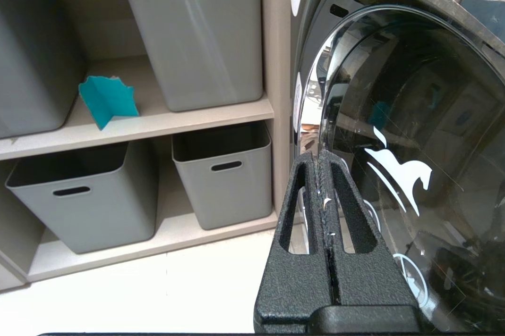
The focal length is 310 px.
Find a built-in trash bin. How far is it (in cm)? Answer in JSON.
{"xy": [241, 159], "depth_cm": 80.8}
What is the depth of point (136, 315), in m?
0.820
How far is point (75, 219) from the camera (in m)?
0.800
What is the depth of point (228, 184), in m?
0.856
